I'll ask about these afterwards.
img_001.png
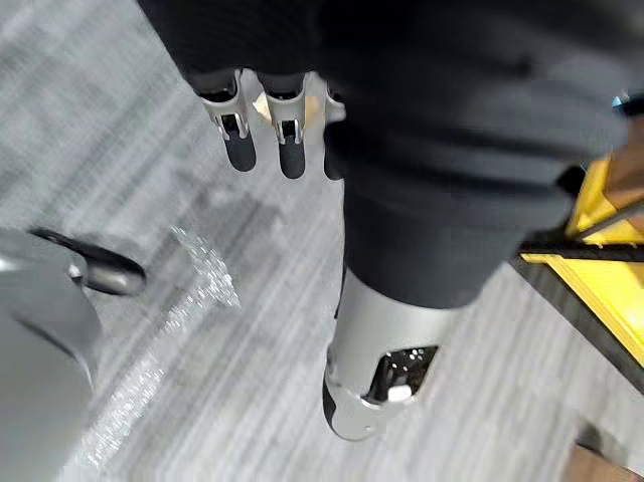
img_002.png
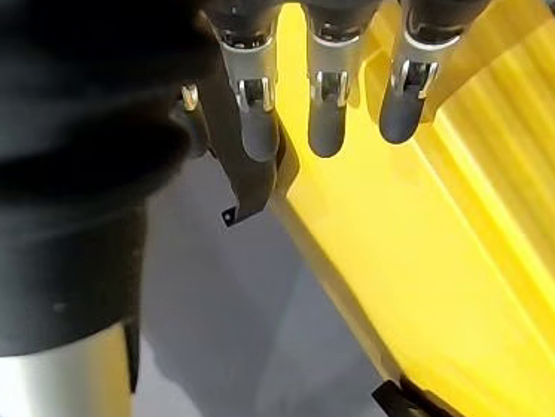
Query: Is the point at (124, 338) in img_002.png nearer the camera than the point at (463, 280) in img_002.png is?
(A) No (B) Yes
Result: (B)
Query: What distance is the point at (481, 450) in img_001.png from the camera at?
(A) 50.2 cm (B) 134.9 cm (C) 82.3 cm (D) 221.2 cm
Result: (C)
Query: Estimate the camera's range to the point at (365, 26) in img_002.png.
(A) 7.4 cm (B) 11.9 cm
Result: (B)
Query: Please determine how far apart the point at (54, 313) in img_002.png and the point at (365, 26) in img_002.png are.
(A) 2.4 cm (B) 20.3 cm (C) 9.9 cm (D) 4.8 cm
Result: (C)
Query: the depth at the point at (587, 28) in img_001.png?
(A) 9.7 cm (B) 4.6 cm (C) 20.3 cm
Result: (B)
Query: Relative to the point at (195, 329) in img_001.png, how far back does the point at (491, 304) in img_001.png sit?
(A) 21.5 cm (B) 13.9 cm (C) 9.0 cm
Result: (A)
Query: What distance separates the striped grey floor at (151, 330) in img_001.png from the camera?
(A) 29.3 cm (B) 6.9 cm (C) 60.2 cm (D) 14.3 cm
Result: (C)
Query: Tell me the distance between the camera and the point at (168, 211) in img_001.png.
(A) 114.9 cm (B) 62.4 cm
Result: (B)
